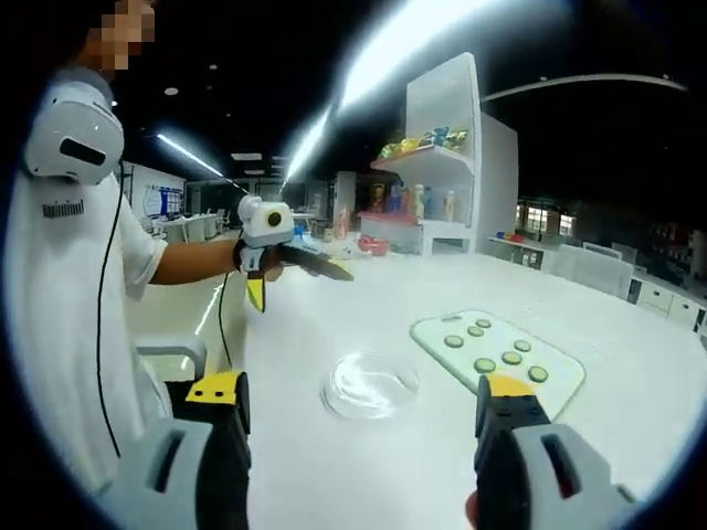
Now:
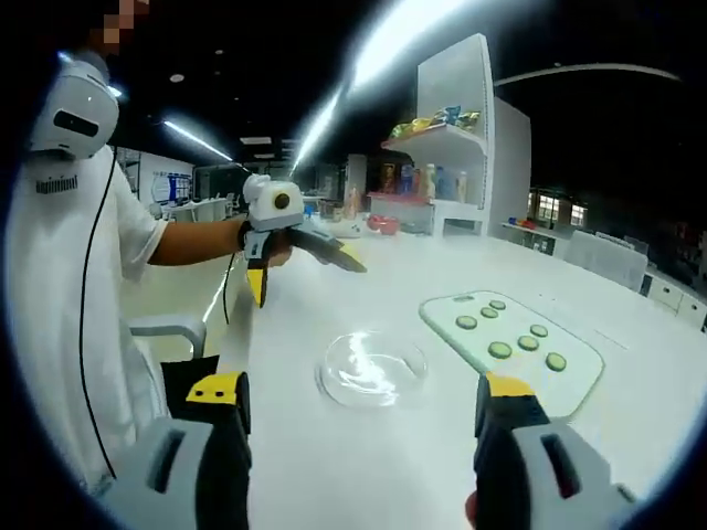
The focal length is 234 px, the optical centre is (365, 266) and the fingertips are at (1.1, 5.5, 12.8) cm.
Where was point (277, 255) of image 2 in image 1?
[271, 270]
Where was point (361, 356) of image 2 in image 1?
[359, 374]
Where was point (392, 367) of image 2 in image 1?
[387, 383]
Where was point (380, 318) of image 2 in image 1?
[373, 338]
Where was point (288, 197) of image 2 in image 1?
[280, 215]
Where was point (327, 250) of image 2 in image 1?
[317, 262]
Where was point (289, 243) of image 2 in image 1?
[281, 259]
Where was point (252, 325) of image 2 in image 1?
[246, 342]
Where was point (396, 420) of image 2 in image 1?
[391, 431]
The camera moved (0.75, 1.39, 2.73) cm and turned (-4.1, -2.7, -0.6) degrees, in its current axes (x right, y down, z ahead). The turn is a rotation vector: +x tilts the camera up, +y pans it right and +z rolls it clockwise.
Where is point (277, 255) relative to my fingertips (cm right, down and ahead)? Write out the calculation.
In image 1: (271, 270)
Lens distortion: small
Corrected for the turn = (271, 270) rotated by (4.1, 2.7, 0.6) degrees = (284, 252)
Shift in x = 284 - 277 = 7 px, too small to triangulate
Estimated depth: about 33.1 cm
Right of the camera: about -13.1 cm
Down from the camera: about -1.6 cm
From the fingertips = (right, down, depth) - fingertips = (-13.1, -1.6, 33.1) - (1.1, 5.5, 12.8) = (-14.2, -7.1, 20.3) cm
Between the fingers? no
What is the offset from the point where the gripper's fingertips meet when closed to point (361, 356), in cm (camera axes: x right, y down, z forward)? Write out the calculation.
In image 1: (359, 374)
Lens distortion: small
Corrected for the turn = (359, 374) rotated by (4.1, 2.7, 0.6) degrees = (369, 354)
Shift in x = 369 - 361 = 8 px, too small to triangulate
Estimated depth: about 24.5 cm
Right of the camera: about -0.4 cm
Down from the camera: about 10.0 cm
From the fingertips = (right, down, depth) - fingertips = (-0.4, 10.0, 24.5) - (1.1, 5.5, 12.8) = (-1.5, 4.5, 11.7) cm
Between the fingers? no
